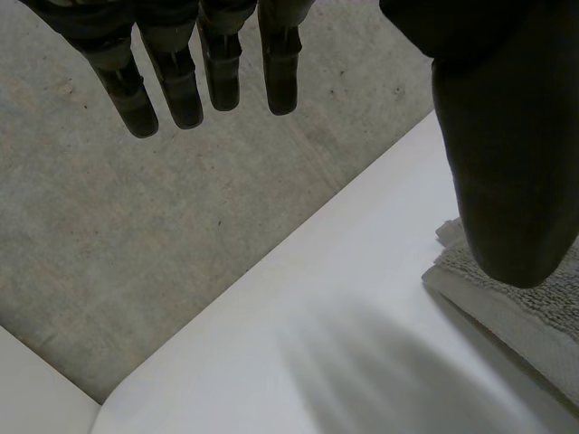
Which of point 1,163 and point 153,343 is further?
point 153,343

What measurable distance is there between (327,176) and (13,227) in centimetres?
52.1

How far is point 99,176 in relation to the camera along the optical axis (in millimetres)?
565

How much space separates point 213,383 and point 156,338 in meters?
0.246

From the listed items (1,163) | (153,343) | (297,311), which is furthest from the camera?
(153,343)

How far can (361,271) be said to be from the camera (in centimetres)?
41.3

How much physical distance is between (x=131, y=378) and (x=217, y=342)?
213 mm

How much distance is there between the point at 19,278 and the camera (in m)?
0.555

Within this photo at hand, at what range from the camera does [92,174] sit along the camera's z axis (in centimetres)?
56.1

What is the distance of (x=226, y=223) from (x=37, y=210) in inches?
11.55

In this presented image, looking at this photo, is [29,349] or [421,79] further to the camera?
[421,79]

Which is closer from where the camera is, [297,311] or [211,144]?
[297,311]

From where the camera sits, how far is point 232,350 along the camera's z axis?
457mm

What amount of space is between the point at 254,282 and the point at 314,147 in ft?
0.869

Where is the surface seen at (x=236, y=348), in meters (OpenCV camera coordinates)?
(-0.069, 0.165, 0.455)

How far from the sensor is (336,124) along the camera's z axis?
0.656 m

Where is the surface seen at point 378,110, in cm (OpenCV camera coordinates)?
(16.8, -20.8, 67.4)

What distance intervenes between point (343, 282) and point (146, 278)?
1.186 feet

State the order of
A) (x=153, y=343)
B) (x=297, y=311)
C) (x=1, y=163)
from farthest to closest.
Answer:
(x=153, y=343)
(x=1, y=163)
(x=297, y=311)

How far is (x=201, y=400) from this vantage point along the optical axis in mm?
409

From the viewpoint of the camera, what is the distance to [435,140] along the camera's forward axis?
57.2 centimetres

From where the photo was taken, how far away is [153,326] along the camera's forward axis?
0.619 m

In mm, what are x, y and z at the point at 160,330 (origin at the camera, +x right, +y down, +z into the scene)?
(-229, 195, 623)
